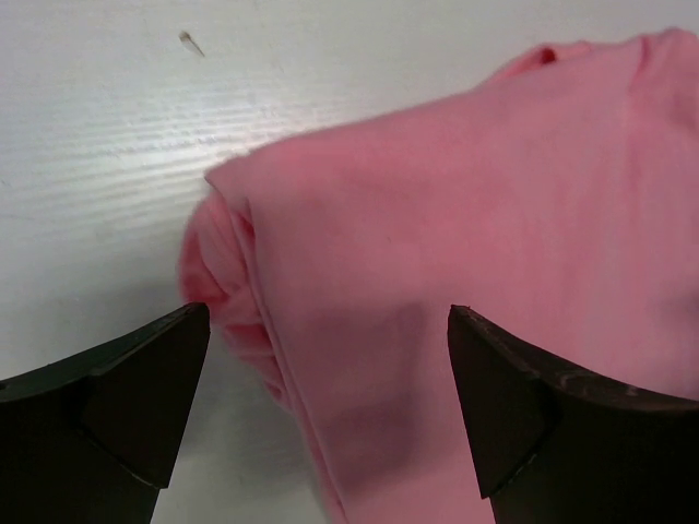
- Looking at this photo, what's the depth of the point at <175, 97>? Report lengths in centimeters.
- roughly 15.7 cm
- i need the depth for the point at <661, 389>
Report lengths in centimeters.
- roughly 23.2 cm
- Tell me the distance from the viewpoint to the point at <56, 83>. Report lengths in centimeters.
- roughly 14.7 cm
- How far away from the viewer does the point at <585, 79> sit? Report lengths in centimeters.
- roughly 19.5 cm
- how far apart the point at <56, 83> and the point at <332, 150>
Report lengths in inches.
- roughly 3.9 in
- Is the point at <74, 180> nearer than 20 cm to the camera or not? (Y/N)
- Y
